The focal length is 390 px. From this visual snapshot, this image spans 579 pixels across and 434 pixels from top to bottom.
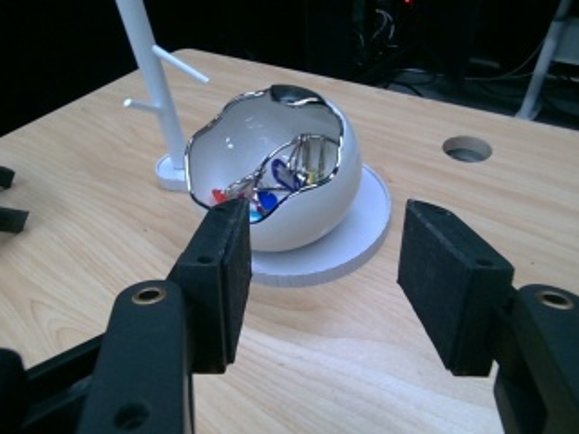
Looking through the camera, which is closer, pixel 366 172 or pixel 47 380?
pixel 47 380

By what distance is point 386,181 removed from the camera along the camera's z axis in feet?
1.285

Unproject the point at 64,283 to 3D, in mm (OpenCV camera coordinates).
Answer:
(-194, 57, 339)

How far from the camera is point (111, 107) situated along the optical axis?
575 mm

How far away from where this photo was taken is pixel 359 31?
168.3 centimetres

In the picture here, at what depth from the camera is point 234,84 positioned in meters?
0.591

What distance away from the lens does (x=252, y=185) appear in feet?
1.124

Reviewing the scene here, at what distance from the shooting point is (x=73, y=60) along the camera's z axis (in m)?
1.000

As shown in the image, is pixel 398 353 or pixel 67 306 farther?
pixel 67 306

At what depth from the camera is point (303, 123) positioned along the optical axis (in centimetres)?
34.6

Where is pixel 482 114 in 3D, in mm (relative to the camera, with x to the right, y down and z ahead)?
(229, -122, 463)

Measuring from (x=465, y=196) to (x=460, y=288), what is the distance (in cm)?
31.9

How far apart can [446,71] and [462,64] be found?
0.461ft

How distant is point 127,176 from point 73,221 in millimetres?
78

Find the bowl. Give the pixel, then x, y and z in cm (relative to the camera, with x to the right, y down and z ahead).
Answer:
(292, 176), at (0.3, -3.6, 34.7)

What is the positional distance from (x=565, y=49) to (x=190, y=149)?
1.578 m

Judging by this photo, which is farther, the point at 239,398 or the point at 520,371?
the point at 239,398

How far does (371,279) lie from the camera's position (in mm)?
307
